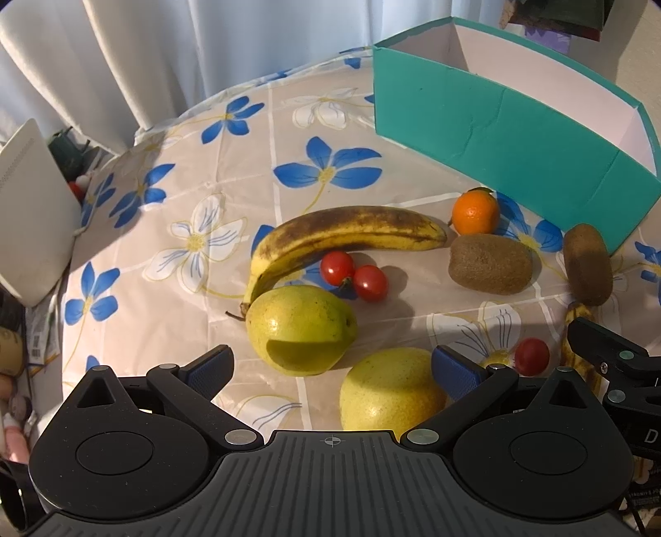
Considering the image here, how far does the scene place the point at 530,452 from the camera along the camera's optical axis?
47 millimetres

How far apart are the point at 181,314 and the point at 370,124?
289mm

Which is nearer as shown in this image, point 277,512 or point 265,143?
point 277,512

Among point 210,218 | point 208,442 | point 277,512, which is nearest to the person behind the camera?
point 277,512

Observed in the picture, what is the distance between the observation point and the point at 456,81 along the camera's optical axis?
0.208m

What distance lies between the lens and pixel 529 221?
248 mm

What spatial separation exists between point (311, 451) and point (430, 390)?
0.116 metres

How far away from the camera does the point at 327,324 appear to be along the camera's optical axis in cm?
17.2

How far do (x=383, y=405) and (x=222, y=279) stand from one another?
175 mm

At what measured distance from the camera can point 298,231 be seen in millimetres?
235

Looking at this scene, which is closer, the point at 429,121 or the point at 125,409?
the point at 125,409

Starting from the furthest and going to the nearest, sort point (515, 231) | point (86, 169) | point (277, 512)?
point (86, 169)
point (515, 231)
point (277, 512)

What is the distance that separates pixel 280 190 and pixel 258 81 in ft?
0.985

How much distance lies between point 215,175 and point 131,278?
14.8 cm

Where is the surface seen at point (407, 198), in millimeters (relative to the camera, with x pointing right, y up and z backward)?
(71, 68, -275)

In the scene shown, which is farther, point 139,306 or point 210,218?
point 210,218

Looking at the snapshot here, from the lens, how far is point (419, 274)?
23.7 cm

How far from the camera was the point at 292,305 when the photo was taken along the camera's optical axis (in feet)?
0.568

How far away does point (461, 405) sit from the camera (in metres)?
0.072

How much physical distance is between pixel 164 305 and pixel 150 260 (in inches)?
2.36

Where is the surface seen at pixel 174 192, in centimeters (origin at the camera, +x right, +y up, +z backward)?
(-18.6, 9.6, -32.7)

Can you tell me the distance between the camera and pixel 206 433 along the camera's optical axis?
2.39 inches

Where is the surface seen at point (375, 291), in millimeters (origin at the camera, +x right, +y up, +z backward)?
(32, -13, -218)
